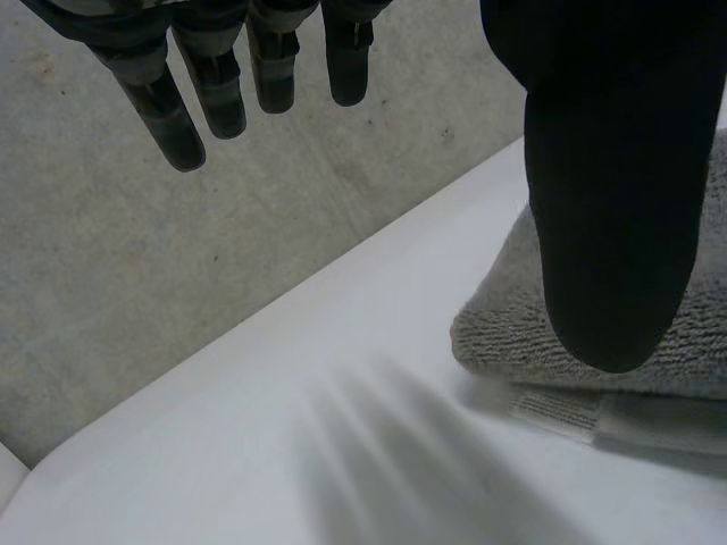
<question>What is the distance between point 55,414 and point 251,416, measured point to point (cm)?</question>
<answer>around 37.2 cm</answer>
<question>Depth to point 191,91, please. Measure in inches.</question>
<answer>around 23.5 in</answer>
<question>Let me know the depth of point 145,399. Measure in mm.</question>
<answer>around 588 mm</answer>
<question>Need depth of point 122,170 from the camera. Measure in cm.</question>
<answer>around 58.8 cm</answer>
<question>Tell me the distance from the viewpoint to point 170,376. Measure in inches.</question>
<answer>around 24.4 in</answer>
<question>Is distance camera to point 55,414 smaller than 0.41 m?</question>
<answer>no</answer>
